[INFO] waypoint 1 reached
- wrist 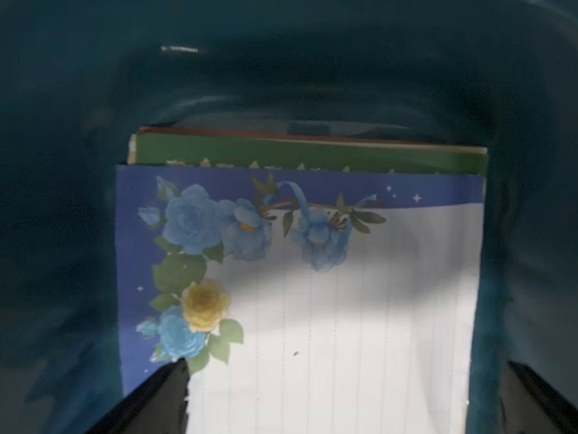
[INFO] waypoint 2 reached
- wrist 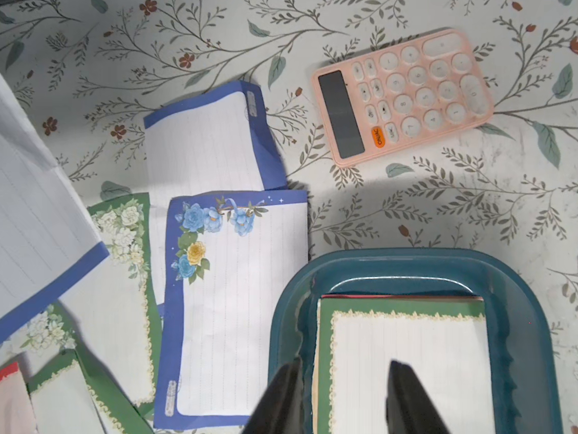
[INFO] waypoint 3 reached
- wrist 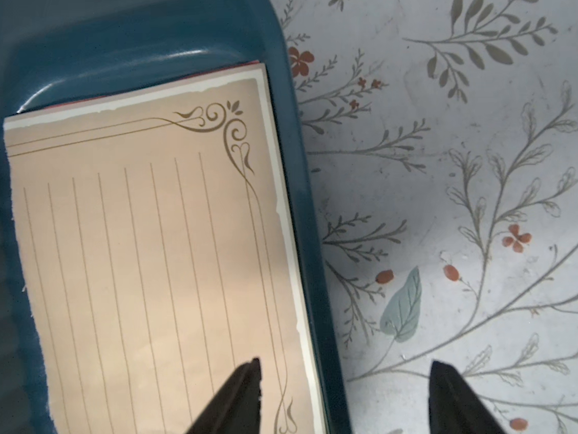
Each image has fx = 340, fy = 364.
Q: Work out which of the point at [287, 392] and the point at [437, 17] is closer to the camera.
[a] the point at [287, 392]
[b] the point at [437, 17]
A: [b] the point at [437, 17]
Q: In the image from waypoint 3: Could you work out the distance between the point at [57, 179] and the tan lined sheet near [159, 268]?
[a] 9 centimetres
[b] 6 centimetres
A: [b] 6 centimetres
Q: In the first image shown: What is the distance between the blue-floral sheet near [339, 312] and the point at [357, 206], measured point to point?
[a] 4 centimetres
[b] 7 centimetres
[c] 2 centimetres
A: [a] 4 centimetres
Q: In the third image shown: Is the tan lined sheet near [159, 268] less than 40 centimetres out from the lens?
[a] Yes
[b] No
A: [a] Yes
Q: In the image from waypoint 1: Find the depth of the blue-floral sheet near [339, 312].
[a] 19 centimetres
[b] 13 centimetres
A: [b] 13 centimetres
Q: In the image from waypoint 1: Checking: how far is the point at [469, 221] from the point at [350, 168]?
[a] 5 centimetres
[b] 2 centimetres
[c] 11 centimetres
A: [a] 5 centimetres
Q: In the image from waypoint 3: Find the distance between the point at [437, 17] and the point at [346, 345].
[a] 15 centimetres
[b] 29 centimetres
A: [a] 15 centimetres
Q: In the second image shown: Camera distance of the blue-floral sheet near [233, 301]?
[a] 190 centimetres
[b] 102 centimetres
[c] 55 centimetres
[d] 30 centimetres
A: [d] 30 centimetres
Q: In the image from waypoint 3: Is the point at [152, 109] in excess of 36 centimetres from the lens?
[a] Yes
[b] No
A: [b] No
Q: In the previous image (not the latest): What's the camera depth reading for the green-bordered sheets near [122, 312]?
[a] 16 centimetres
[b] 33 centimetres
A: [b] 33 centimetres
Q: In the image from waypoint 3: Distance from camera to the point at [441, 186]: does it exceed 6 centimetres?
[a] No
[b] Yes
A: [b] Yes
